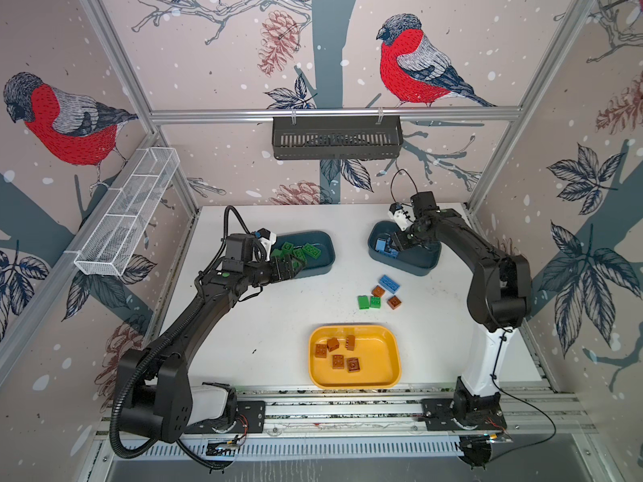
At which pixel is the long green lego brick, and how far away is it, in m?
(310, 248), 1.086 m
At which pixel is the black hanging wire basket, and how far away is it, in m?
(293, 137), 0.977 m
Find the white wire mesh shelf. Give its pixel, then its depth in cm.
(124, 212), 80.0 cm
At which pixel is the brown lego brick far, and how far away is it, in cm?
(393, 302), 94.6 cm
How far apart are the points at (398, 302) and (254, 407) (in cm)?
51.9
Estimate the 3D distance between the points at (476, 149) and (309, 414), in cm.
105.2
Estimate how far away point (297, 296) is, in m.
0.992
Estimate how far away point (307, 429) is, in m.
0.731
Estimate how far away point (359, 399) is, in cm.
78.0
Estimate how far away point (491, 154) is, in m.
1.096
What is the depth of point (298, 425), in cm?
73.3
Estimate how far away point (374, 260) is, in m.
1.062
